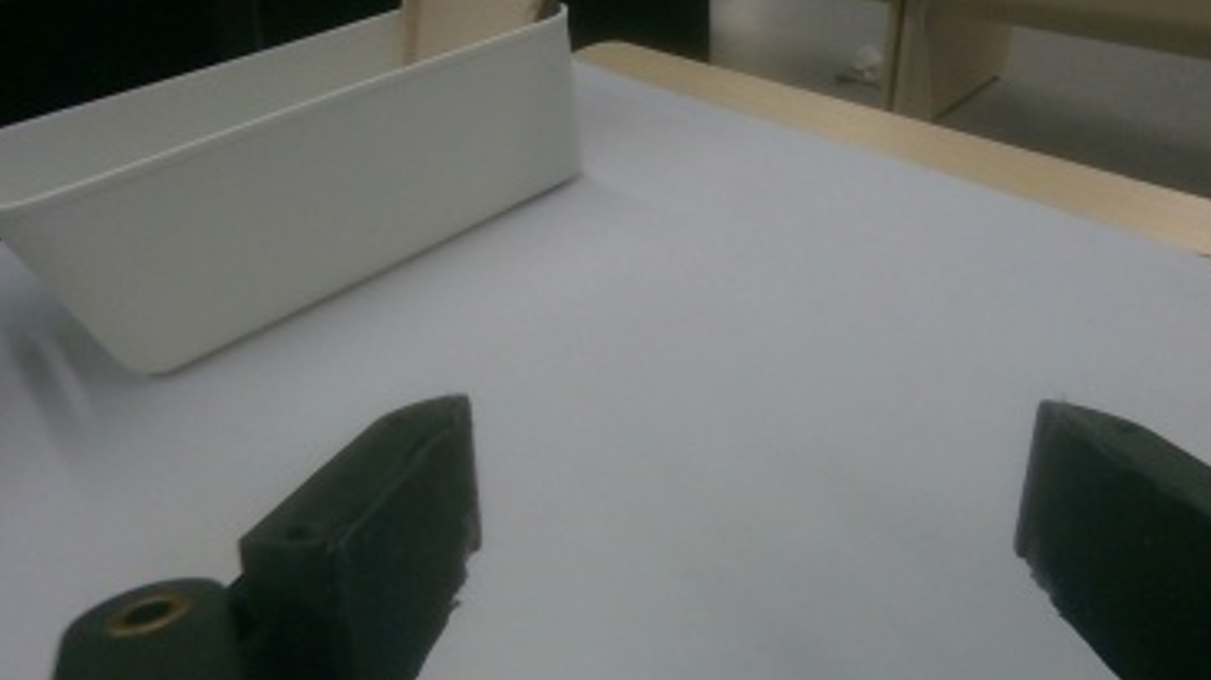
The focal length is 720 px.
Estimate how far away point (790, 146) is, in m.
0.45
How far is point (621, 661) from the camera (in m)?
0.22
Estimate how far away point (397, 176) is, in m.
0.36
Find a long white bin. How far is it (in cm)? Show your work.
Pixel: (199, 199)
Edges: (27, 267), (571, 103)
Size in the image = √((571 - 27)² + (267 - 103)²) = 568 px
Physical size ≈ 25.6 cm
Distance = focal length × physical size / size in the image = 720 × 25.6 / 568 = 32.5 cm
